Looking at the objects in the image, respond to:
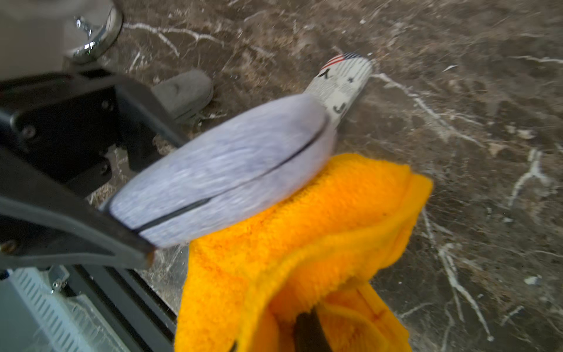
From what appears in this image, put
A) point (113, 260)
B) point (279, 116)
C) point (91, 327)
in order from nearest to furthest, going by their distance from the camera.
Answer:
point (279, 116), point (113, 260), point (91, 327)

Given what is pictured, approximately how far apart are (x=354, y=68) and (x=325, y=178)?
0.709 feet

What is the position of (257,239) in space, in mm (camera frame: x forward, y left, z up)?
(83, 10, -25)

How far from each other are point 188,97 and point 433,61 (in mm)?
342

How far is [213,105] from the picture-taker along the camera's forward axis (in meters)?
0.31

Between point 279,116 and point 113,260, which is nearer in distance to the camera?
point 279,116

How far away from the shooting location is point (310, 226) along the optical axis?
79mm

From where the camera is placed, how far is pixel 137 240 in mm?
90

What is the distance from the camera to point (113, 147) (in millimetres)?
151

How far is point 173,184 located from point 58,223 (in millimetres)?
55

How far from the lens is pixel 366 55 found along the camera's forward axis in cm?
28.4

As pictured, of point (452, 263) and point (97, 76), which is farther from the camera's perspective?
point (452, 263)

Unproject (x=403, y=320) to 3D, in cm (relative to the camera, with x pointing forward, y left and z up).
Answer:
(20.4, -12.8, -14.1)

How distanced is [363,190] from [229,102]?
10.88 inches

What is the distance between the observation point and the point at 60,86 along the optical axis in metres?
0.11

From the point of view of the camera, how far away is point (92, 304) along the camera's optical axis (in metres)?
0.27

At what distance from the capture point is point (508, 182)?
21.6cm

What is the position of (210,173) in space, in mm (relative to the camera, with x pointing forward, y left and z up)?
(66, 23, 1)

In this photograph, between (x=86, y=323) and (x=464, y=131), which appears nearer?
(x=464, y=131)

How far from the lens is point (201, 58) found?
1.117 feet

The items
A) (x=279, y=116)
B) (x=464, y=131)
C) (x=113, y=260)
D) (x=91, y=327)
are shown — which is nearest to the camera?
(x=279, y=116)

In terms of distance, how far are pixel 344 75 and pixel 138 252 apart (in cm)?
25.6

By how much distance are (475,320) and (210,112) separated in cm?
39.4
